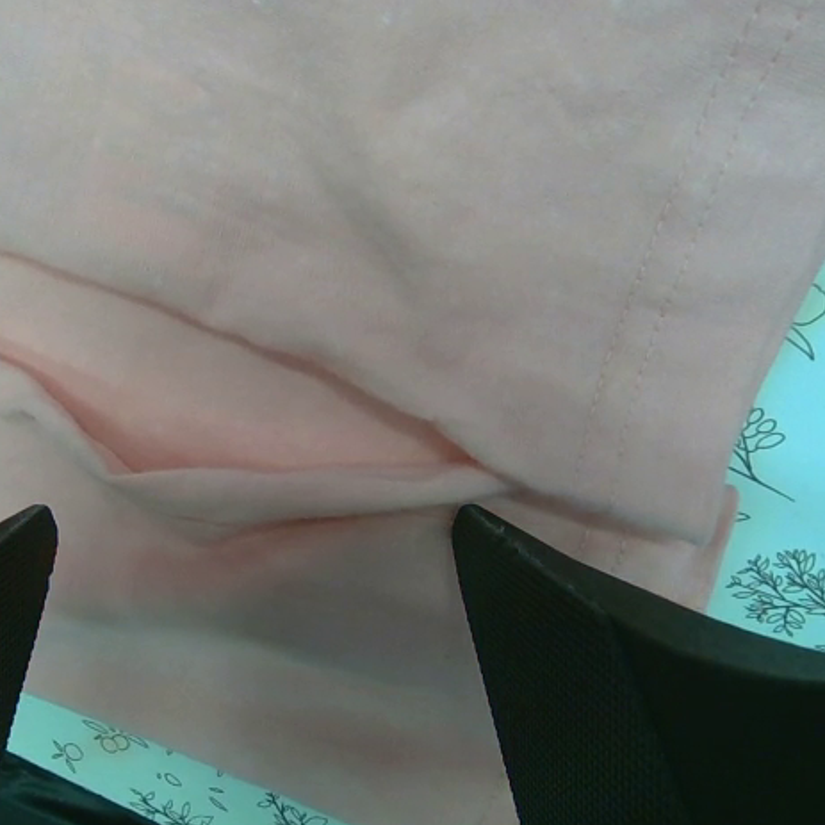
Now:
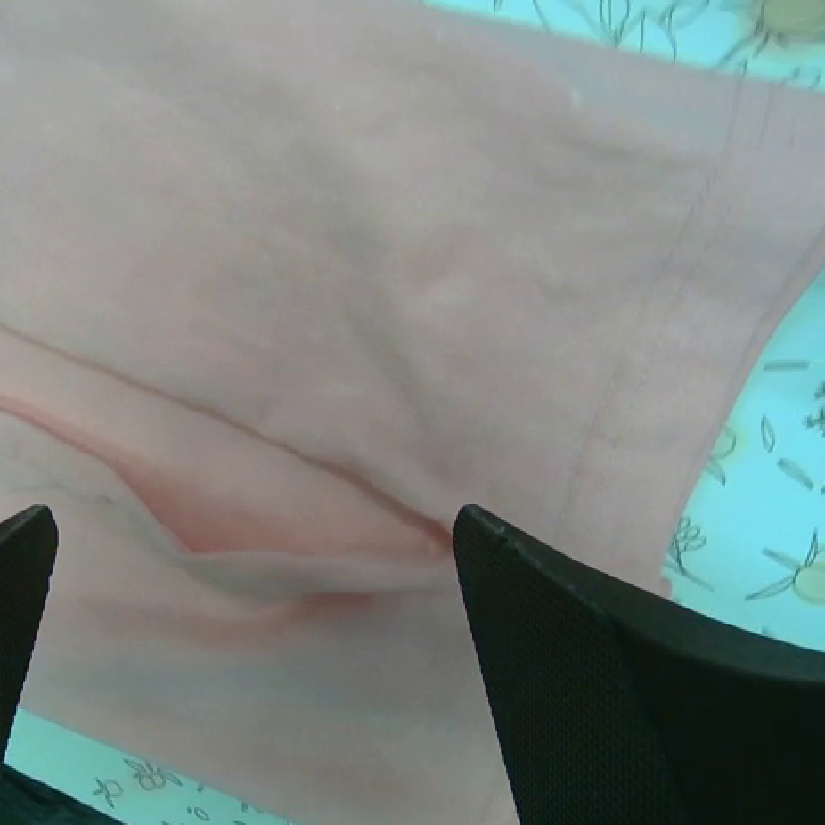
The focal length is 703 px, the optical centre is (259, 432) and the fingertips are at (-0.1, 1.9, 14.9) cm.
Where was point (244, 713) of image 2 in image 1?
[211, 665]
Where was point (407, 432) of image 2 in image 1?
[388, 310]
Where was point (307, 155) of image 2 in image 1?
out of view
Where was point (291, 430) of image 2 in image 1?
[243, 318]
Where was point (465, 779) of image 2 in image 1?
[473, 748]
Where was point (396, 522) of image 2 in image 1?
[378, 426]
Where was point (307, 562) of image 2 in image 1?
[269, 479]
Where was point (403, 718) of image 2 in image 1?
[398, 672]
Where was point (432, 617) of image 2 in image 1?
[429, 544]
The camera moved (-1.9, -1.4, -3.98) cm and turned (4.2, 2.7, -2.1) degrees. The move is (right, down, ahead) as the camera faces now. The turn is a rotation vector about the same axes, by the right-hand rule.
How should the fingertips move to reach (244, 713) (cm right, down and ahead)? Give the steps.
Match in image 1: (211, 665)
Lens distortion: small
With the camera's turn undone = (211, 665) rotated by (-4.2, -2.7, 2.1) degrees = (166, 722)
Shift in x = 166 - 244 = -78 px
Pixels from centre = 166 - 259 = -93 px
Depth = (focal length * move right - pixels from centre * move ahead) / shift = (703 * (-1.9) - (-93) * (-3.98)) / (-78) = (-1335.7 - 370.14) / (-78) = -1705.84 / (-78) = 21.9 cm
Right of the camera = (x - centre x) * depth / focal length = (244 - 259) * 21.9 / 703 = -0.5 cm
Down from the camera = (y - centre y) * depth / focal length = (713 - 432) * 21.9 / 703 = 8.8 cm
Offset = (right, down, depth) - fingertips = (-0.5, 8.8, 21.9) - (-0.1, 1.9, 14.9) = (-0.4, 6.9, 7.0) cm
Is that point where the fingertips would close? no
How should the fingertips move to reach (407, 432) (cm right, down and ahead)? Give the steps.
Match in image 1: (388, 310)
Lens distortion: small
With the camera's turn undone = (388, 310) rotated by (-4.2, -2.7, 2.1) degrees = (356, 367)
Shift in y = 367 - 432 = -65 px
Pixels from centre = 367 - 432 = -65 px
Depth = (focal length * move down - pixels from centre * move ahead) / shift = (703 * (-1.4) - (-65) * (-3.98)) / (-65) = (-984.2 - 258.7) / (-65) = -1242.9 / (-65) = 19.1 cm
Right of the camera = (x - centre x) * depth / focal length = (407 - 259) * 19.1 / 703 = 4.0 cm
Down from the camera = (y - centre y) * depth / focal length = (432 - 432) * 19.1 / 703 = 0.0 cm
Offset = (right, down, depth) - fingertips = (4.0, 0.0, 19.1) - (-0.1, 1.9, 14.9) = (4.1, -1.9, 4.2) cm
Is that point where the fingertips would close? no
